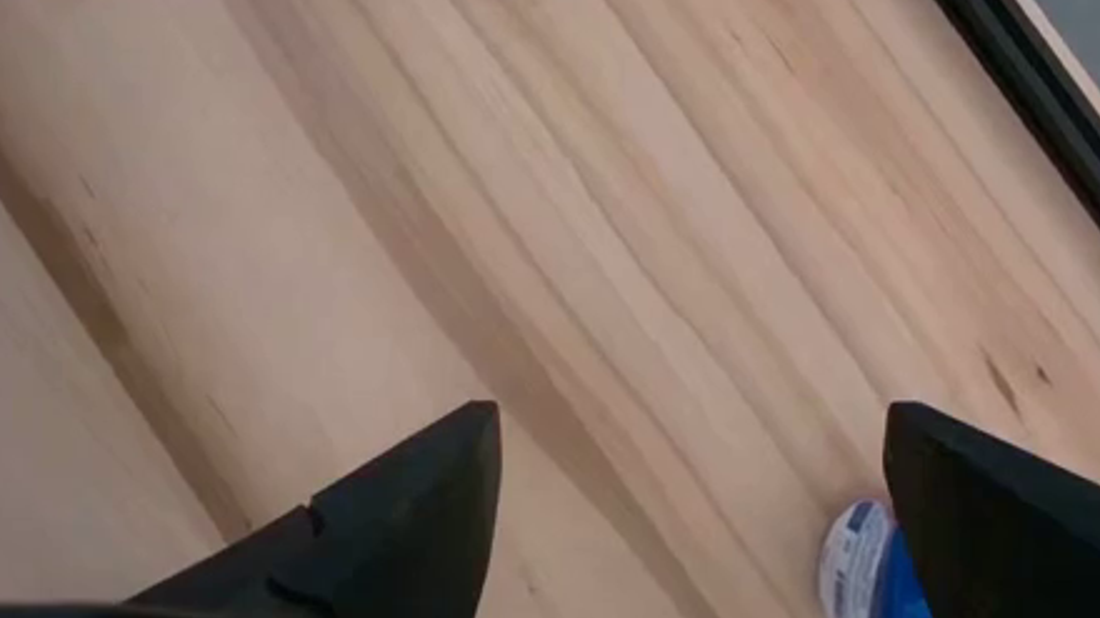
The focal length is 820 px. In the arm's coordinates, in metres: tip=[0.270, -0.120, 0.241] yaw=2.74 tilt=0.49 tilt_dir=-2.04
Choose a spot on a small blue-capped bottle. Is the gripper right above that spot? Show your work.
Small blue-capped bottle: pixel (883, 599)
Where the gripper would land: (631, 408)
Offset right in the image ≈ 0.086 m
Offset up in the image ≈ -0.066 m
Image right, in the arm's axes = (cos(yaw), sin(yaw)) = (cos(2.74), sin(2.74)) = (-0.920, 0.391)
Image up, in the arm's axes = (-sin(yaw), cos(yaw)) = (-0.391, -0.920)
Move = offset right * image right + offset up * image up = 0.086 * (-0.920, 0.391) + (-0.066) * (-0.391, -0.920) = (-0.053, 0.094) m
New position = tip + move = (0.270, -0.120) + (-0.053, 0.094) = (0.217, -0.026) m
Distance to move = sqrt((-0.053)^2 + 0.094^2) = 0.108 m
Lined up (within 0.02 m)? 0.108 >= 0.02, so no
